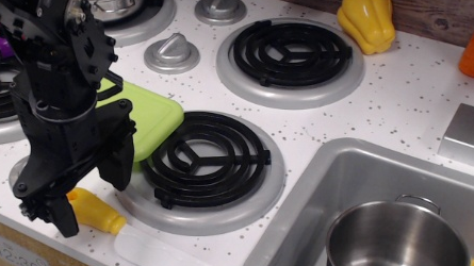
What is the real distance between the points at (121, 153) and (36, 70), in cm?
10.4
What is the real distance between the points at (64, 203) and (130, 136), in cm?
6.6
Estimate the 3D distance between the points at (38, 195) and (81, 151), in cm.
3.8
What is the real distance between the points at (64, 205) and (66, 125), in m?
0.062
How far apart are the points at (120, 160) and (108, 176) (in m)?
0.036
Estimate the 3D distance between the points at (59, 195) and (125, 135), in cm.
6.3
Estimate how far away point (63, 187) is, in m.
0.425
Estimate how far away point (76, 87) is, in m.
0.364
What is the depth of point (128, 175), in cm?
46.8
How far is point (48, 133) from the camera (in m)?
0.398
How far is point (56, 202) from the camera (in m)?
0.411
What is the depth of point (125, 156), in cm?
44.9
